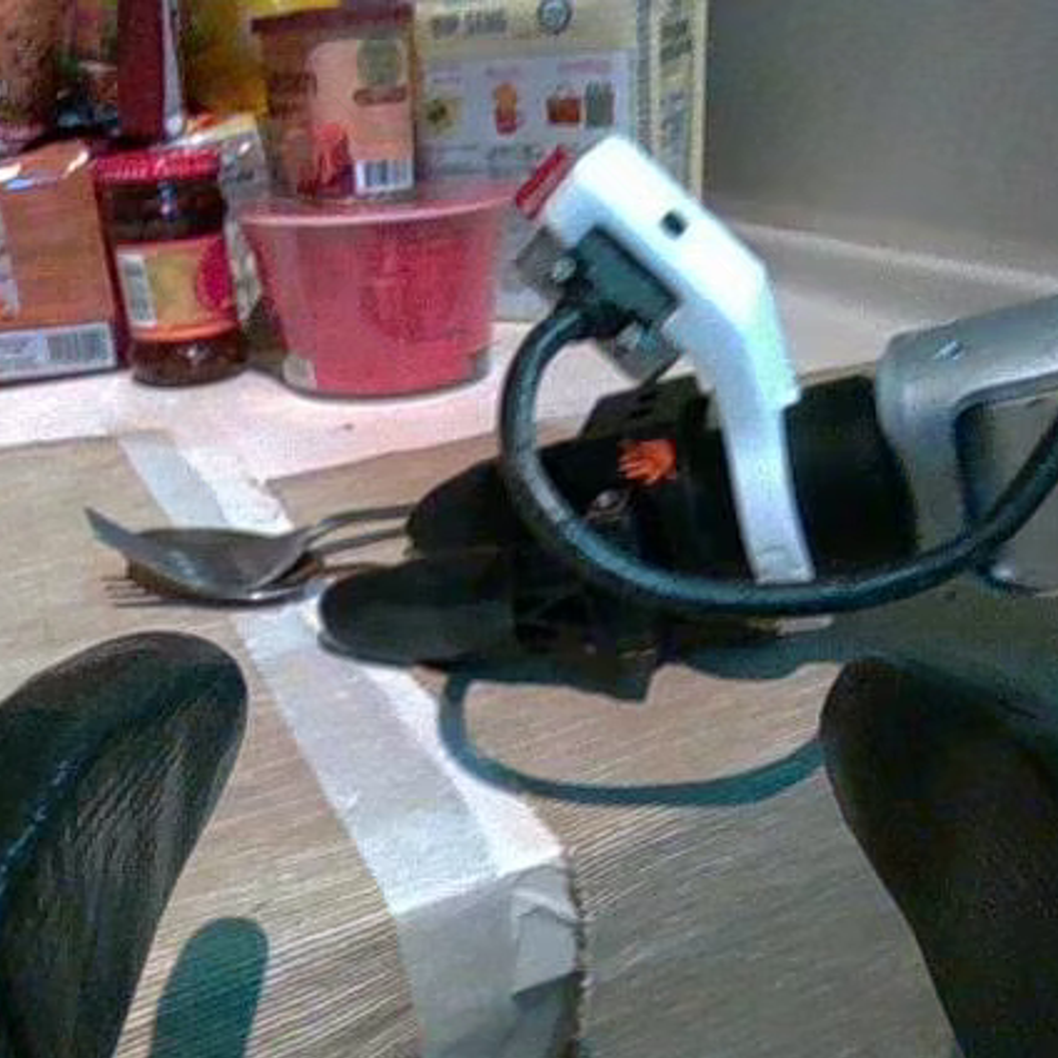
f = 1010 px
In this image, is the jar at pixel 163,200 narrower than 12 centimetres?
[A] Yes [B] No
A

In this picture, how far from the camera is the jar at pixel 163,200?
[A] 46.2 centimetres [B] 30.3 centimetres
A

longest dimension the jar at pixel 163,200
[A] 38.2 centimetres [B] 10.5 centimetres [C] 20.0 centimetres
B

